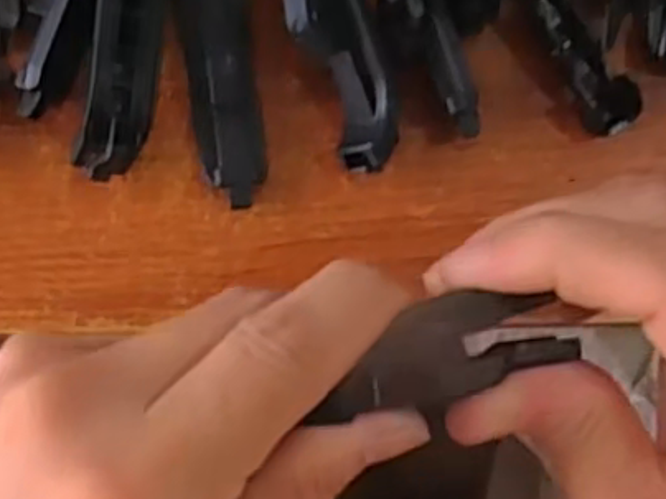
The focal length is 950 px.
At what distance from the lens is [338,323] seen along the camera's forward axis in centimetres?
16.5

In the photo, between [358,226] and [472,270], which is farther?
[358,226]

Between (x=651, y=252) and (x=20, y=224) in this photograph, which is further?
(x=20, y=224)

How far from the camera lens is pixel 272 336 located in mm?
158

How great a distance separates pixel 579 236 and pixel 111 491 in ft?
0.293

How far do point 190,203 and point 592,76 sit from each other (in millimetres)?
114

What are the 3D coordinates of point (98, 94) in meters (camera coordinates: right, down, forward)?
(-0.059, -0.039, 0.234)

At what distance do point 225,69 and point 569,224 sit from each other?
4.24 inches

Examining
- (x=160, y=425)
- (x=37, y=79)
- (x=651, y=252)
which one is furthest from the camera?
(x=37, y=79)

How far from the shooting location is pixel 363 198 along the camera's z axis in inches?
10.17

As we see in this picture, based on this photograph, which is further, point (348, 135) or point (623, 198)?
point (348, 135)

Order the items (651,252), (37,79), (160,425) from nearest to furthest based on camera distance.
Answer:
1. (160,425)
2. (651,252)
3. (37,79)

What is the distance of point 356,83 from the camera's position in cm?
24.9

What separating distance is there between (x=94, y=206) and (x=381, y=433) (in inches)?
4.35

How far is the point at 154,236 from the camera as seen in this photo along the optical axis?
0.822 ft

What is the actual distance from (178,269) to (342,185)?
5.0 cm

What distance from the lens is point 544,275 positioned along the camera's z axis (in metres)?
0.171

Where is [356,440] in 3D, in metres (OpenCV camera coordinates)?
(0.004, 0.035, 0.177)

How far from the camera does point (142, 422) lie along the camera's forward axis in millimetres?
145

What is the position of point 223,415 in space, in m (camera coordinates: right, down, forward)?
(-0.017, 0.026, 0.148)

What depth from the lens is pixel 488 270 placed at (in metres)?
0.176

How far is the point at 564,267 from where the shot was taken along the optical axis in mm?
169

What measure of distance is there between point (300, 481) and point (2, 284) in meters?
0.114
